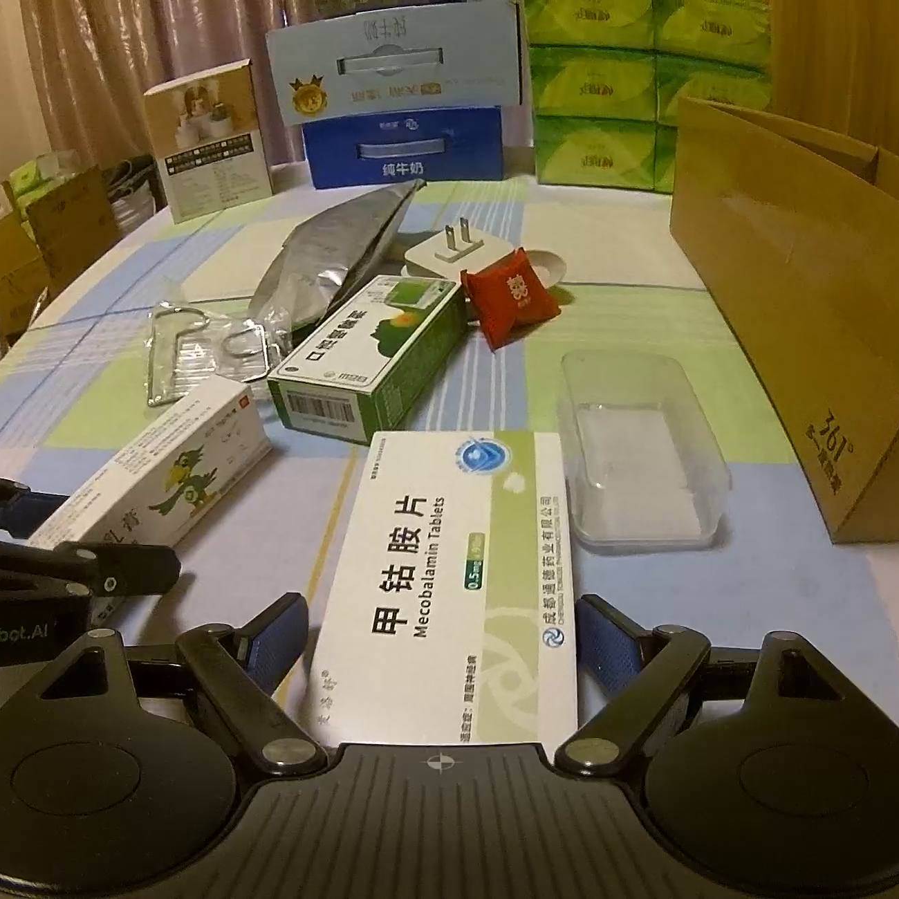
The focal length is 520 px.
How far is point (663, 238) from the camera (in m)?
0.373
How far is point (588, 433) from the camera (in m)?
0.219
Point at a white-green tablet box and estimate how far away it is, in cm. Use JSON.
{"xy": [447, 638], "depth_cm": 12.0}
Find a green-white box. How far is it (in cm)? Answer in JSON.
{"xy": [350, 382], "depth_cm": 21.0}
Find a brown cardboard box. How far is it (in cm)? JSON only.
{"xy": [850, 272], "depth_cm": 13.9}
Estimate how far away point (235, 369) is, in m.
0.242
